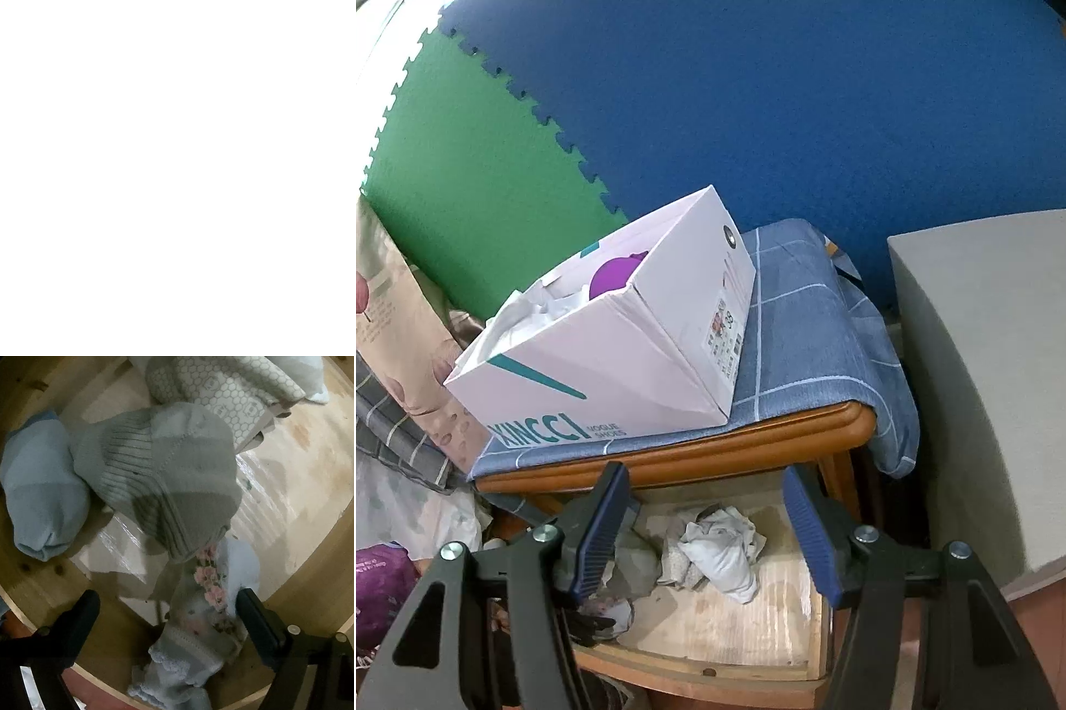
<question>What depth would a depth sensor at the camera report for the grey ribbed garment at <167, 475>?</question>
<answer>The depth is 7.1 cm.</answer>
<question>Estimate the real-world distance between the grey ribbed garment at <167, 475> and the light blue roll at <44, 490>.</question>
<answer>About 6.5 cm, straight-line.</answer>
<question>Which is at less depth: the spot at <189, 477> or the spot at <90, 583>?</question>
<answer>the spot at <189, 477></answer>
<question>Please tell me the depth of the honeycomb-patterned cloth at <219, 383> as seen from the camera.</question>
<answer>About 7.0 cm.</answer>
<question>how far away is the spot at <220, 656> from the camera in this shot</question>
<answer>Close to 8.8 cm.</answer>
<question>When you look at this picture and think about how far things are from the camera, which would you say is nearer, the spot at <105, 554> or the spot at <47, 524>?</question>
<answer>The spot at <47, 524>, I think.</answer>
